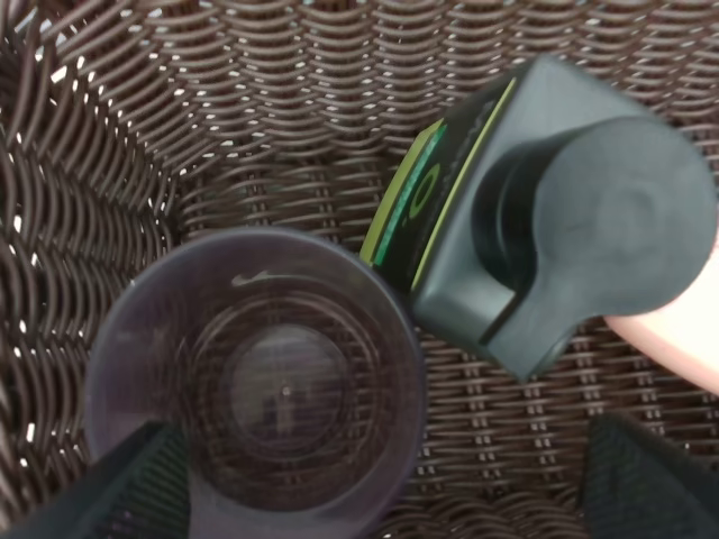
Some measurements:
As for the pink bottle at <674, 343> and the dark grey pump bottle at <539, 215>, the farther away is the pink bottle.
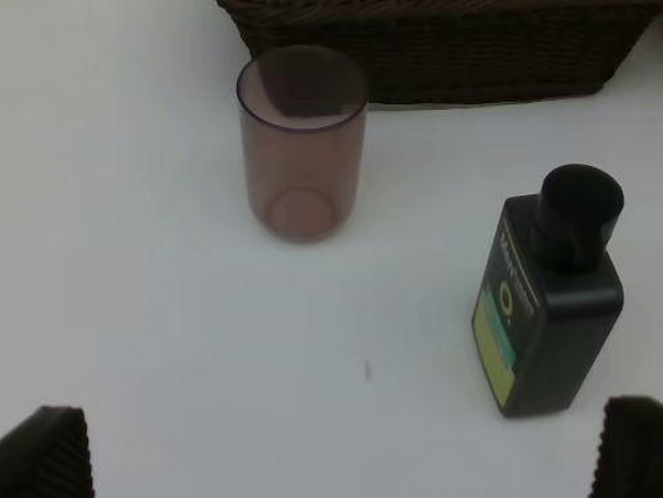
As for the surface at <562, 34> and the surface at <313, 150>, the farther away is the surface at <562, 34>.
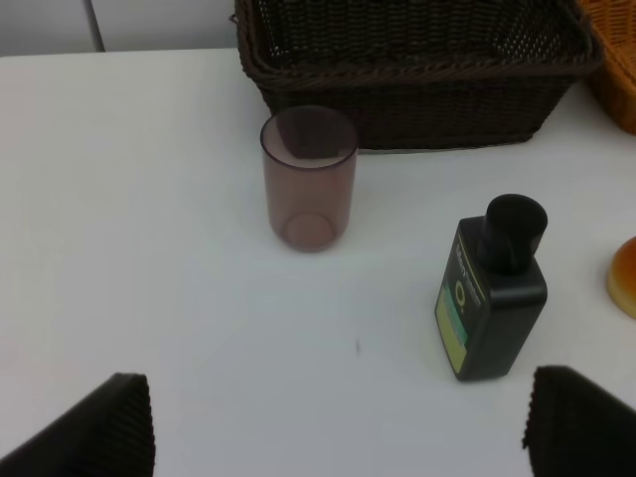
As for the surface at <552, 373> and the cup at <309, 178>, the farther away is the cup at <309, 178>.
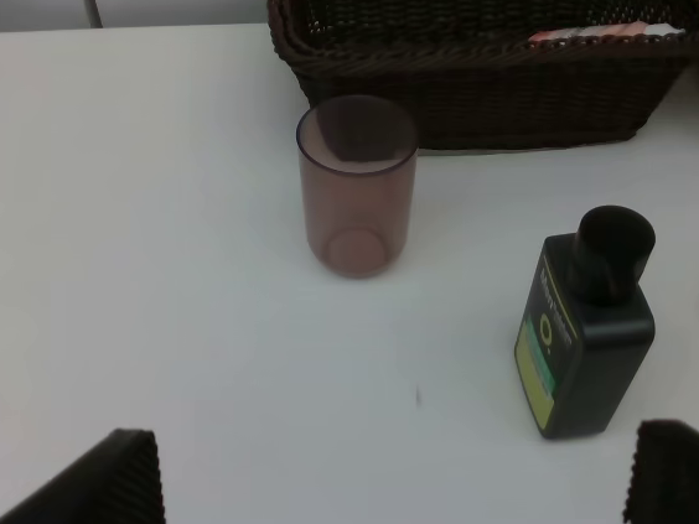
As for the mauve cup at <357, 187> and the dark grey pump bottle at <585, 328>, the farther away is the mauve cup.
